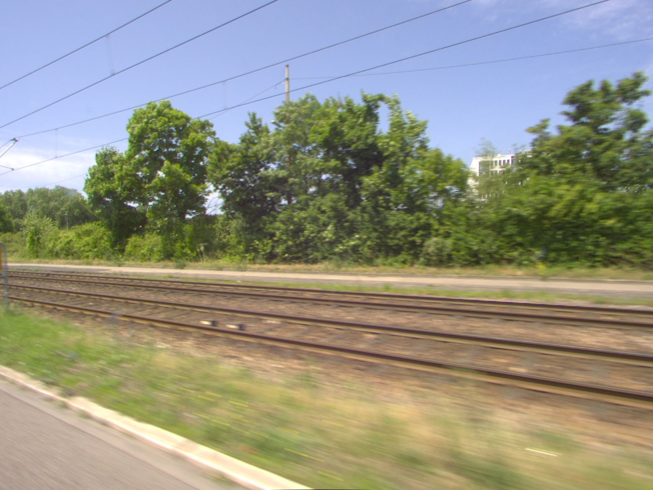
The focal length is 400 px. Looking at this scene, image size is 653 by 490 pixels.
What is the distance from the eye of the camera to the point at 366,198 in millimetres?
19561

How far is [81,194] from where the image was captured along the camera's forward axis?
33440 mm

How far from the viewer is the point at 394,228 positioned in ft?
61.8

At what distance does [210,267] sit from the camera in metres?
24.6

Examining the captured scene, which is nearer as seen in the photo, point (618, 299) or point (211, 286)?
point (618, 299)

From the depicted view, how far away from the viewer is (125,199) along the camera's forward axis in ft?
107

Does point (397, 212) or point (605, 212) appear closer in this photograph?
point (605, 212)

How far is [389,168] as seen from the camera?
728 inches

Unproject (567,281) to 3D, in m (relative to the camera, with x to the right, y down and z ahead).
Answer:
(8.46, 1.24, 14.21)

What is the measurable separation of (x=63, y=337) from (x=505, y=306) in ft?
27.9

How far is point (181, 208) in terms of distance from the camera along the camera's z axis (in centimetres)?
2793

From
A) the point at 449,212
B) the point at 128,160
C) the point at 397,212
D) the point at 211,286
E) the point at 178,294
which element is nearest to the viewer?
the point at 178,294

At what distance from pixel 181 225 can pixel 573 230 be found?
23164mm

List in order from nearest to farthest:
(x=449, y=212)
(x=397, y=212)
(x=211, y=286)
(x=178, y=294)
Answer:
(x=178, y=294)
(x=211, y=286)
(x=449, y=212)
(x=397, y=212)

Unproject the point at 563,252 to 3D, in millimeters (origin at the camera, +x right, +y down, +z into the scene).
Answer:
(8985, 260, 15342)

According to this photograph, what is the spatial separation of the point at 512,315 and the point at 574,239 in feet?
31.6

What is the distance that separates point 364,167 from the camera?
20115 mm

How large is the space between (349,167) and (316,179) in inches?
220

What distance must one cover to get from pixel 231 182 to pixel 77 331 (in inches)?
700

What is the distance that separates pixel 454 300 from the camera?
9515 mm

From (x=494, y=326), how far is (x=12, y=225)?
240 feet

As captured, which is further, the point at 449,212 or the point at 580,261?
the point at 449,212

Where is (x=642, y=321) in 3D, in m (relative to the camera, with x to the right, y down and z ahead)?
(5.70, 1.33, 7.30)
